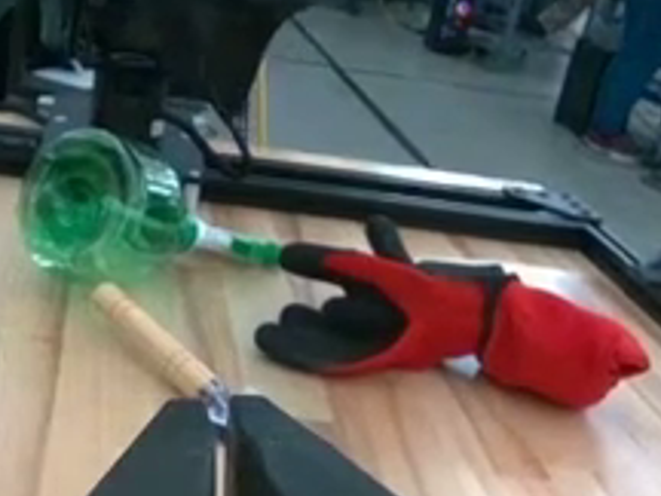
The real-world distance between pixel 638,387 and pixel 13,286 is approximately 35.9 centimeters.
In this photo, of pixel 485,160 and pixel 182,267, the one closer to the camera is pixel 182,267.
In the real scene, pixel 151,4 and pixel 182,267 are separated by 16.8 centimeters, point to point.
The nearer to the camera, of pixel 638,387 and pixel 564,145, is pixel 638,387.
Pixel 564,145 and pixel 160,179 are 510.4 centimeters apart.
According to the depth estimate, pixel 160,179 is 56.5 centimeters from the camera.
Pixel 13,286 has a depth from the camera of 54.4 centimeters.
